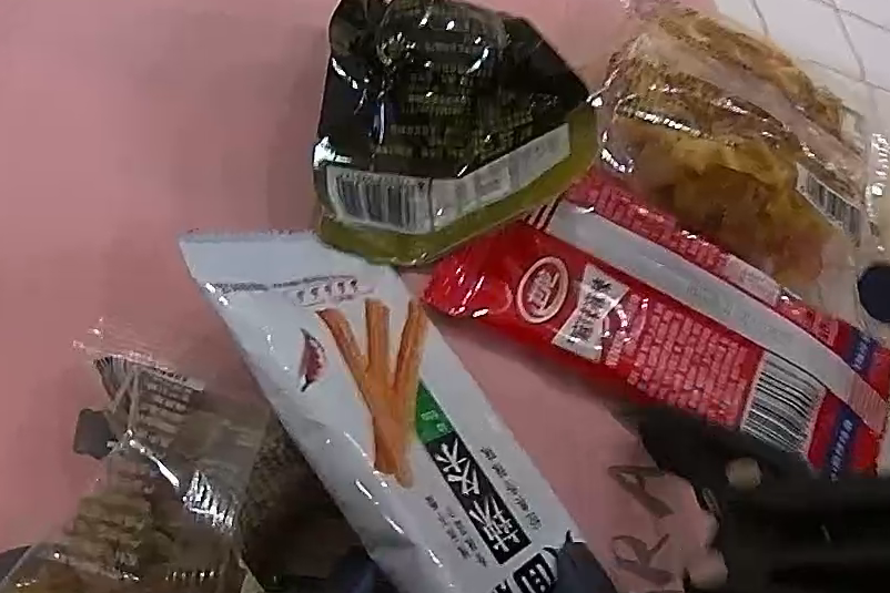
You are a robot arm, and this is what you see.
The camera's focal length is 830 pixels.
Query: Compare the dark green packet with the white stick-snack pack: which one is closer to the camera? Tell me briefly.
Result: Pretty sure it's the white stick-snack pack.
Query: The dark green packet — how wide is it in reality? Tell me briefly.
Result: Around 71 mm across.
